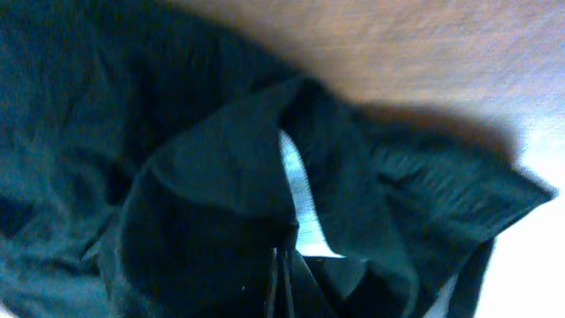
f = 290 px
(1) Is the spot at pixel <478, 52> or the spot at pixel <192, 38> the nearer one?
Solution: The spot at pixel <478, 52>.
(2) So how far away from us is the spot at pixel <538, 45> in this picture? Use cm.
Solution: 11.3 centimetres.
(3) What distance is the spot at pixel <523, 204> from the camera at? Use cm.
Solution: 13.1 centimetres.
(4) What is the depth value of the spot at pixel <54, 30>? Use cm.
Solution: 17.2 centimetres.
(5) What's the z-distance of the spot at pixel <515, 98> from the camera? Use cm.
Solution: 12.1 centimetres.
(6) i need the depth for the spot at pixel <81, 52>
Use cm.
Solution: 17.3 centimetres.
